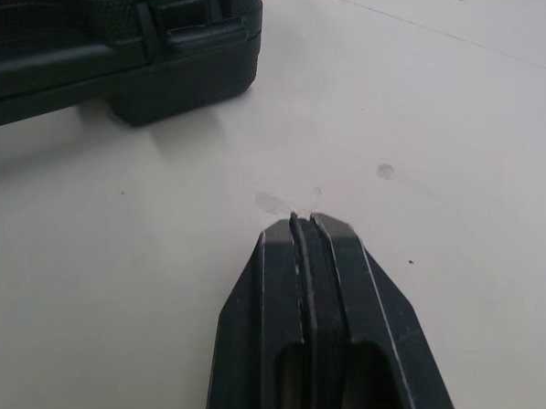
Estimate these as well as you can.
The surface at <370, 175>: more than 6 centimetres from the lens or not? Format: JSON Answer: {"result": true}
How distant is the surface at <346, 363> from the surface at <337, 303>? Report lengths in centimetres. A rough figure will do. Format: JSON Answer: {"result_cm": 1}
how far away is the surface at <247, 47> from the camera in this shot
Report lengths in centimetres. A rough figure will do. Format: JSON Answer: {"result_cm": 13}
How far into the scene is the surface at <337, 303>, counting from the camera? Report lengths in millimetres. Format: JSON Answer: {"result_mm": 62}
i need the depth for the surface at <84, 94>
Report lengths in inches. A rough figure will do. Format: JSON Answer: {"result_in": 4}
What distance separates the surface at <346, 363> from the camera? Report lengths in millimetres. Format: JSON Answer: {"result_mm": 57}
